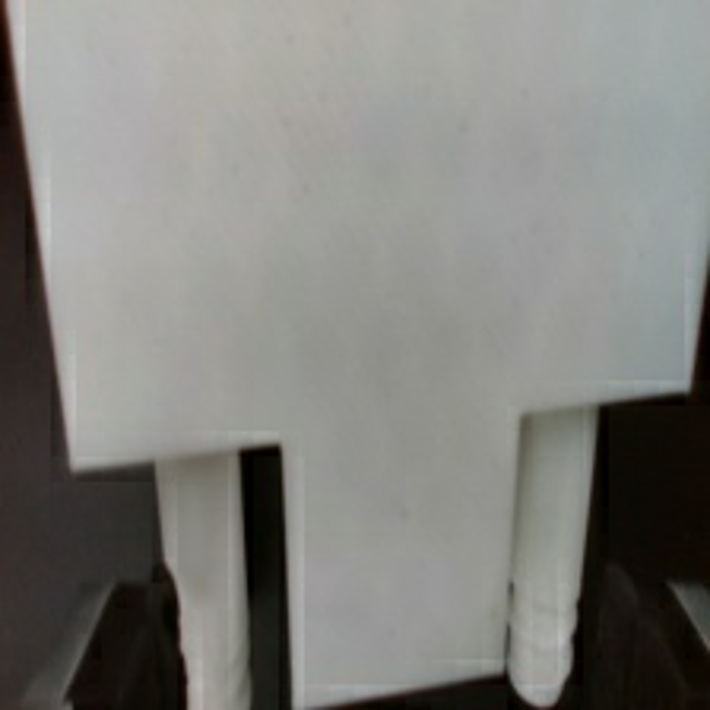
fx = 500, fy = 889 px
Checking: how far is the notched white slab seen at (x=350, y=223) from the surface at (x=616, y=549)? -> 9.8 cm
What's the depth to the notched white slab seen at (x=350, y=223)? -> 7.6 cm
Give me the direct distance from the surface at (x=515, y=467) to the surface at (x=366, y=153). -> 4.2 cm
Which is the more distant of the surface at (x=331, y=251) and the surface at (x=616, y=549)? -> the surface at (x=616, y=549)
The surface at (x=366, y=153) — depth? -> 7.4 cm
